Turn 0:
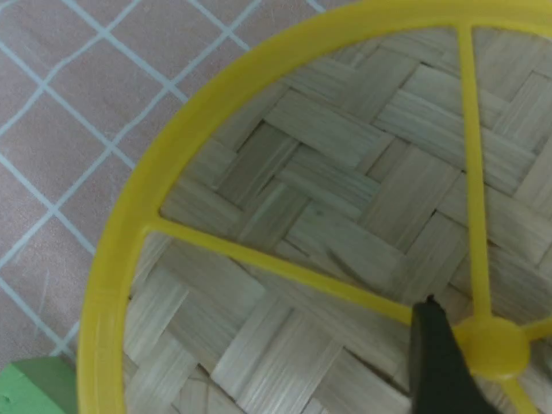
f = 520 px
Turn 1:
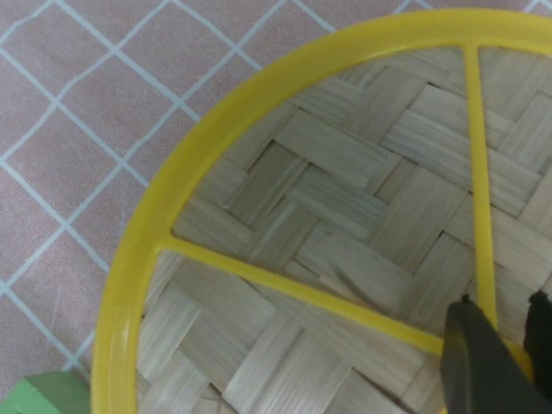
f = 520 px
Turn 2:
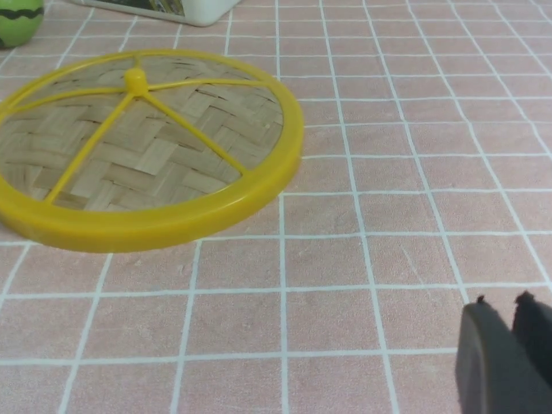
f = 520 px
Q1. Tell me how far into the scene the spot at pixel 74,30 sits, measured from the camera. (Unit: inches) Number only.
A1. 20.7

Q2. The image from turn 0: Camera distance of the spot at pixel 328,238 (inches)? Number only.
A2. 5.5

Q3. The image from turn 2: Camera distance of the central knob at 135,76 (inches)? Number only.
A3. 13.7

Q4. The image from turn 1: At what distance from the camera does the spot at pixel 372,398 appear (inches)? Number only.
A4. 5.0

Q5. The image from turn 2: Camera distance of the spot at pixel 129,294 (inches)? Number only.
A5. 11.0

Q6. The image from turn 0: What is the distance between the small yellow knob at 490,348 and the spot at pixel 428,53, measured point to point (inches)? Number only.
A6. 3.5

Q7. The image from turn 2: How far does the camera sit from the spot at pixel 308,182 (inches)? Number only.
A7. 13.5

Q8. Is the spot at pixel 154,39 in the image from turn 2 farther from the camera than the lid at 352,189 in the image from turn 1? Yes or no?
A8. yes

